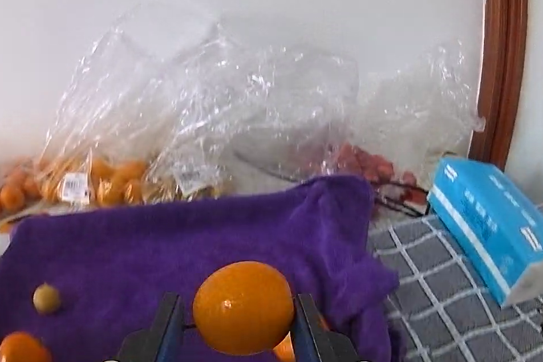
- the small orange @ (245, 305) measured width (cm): 3.1
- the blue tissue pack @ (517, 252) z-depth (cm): 21.6
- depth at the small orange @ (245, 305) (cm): 9.8
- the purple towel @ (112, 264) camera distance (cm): 33.0
